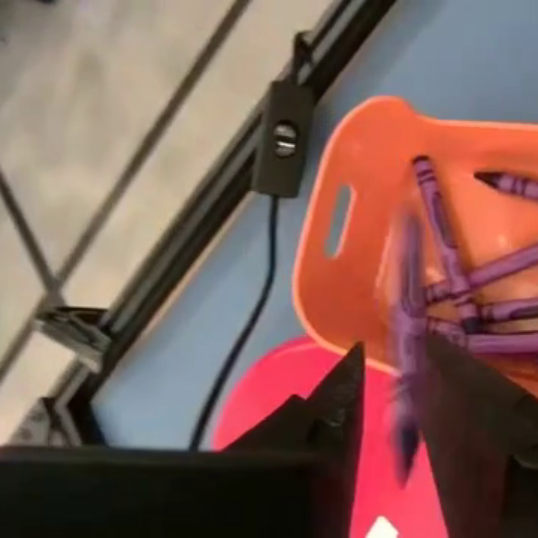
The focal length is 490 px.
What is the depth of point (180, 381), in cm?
30.9
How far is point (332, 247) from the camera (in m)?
0.229
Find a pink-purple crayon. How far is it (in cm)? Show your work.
Location: (461, 290)
Edges: (420, 155), (474, 333)
Size in pixels = sqrt((474 - 420)^2 + (333 - 155)^2) = 186 px
Real size ≈ 8.4 cm
Depth = focal length * real size / size in pixels = 490 * 8.4 / 186 = 22.1 cm
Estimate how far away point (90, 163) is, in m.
1.774
